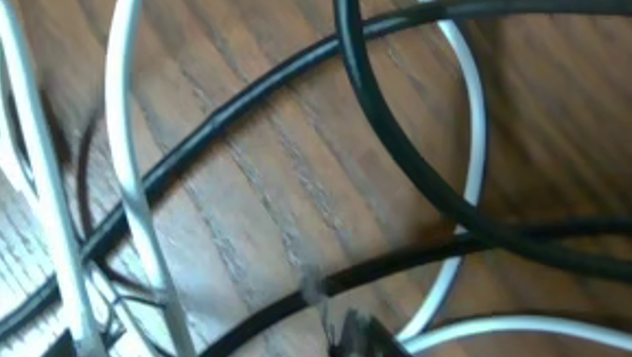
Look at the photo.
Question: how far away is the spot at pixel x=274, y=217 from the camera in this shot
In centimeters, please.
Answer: 17.5 cm

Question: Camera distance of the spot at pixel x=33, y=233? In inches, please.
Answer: 7.2 in

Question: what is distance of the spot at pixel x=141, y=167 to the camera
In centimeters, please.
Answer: 17.9 cm

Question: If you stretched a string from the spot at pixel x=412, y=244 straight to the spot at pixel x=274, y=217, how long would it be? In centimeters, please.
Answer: 3.3 cm

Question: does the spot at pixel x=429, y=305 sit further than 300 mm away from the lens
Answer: nope

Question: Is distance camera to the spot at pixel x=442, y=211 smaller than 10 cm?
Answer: nope

